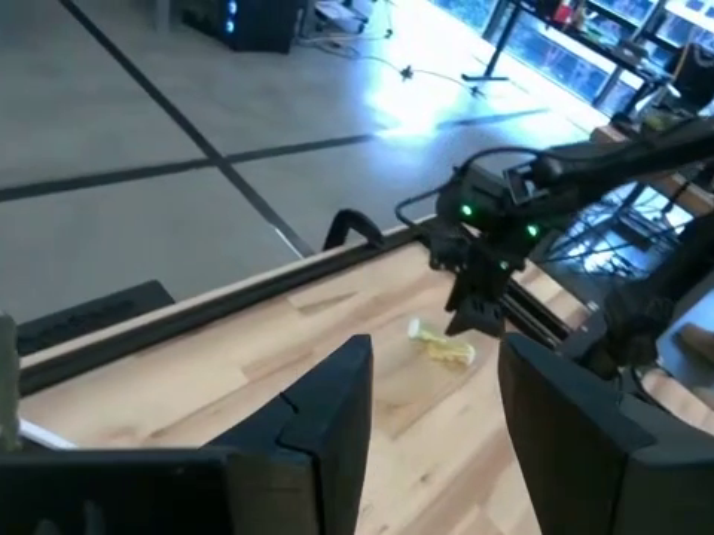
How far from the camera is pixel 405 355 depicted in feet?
2.155

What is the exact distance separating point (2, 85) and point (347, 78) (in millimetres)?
2082

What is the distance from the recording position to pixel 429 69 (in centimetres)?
422.5

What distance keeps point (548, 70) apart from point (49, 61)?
12.834ft

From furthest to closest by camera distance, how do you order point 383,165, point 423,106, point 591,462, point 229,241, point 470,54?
point 470,54 → point 423,106 → point 383,165 → point 229,241 → point 591,462

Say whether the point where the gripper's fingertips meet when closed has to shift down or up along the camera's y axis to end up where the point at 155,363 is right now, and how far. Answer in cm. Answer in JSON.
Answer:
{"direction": "down", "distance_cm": 8.5}

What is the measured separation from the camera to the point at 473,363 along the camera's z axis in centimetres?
68.6

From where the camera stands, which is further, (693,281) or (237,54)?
(237,54)

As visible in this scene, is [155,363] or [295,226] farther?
[295,226]

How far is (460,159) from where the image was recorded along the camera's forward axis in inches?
123.88

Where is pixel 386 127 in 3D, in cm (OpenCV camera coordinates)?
(19.3, -91.4, 314.0)

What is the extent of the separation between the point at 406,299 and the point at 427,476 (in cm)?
27.9

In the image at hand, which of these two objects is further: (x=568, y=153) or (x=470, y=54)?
(x=470, y=54)

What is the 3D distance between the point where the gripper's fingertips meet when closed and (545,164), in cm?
46.8

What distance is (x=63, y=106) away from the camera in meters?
2.269

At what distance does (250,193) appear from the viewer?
7.249ft

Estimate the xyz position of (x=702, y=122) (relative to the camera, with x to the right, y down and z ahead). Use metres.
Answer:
(0.366, -0.154, 0.482)

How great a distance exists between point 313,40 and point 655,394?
3.857m

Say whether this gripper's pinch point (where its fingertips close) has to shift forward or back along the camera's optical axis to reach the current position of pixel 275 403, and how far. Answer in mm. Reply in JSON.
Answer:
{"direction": "back", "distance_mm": 35}

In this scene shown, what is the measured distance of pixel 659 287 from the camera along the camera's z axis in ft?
1.993

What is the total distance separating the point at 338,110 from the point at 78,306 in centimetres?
251.7

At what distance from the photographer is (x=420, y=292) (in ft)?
2.510

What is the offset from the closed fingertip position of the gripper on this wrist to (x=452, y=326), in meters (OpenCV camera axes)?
(0.110, 0.058, 0.525)

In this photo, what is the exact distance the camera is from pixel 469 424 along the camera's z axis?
60.3 cm

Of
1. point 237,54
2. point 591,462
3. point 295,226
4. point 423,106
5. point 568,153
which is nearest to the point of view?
point 591,462

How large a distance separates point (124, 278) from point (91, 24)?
6.883 ft

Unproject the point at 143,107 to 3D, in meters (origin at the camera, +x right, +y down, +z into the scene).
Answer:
(-1.050, -0.790, 2.456)
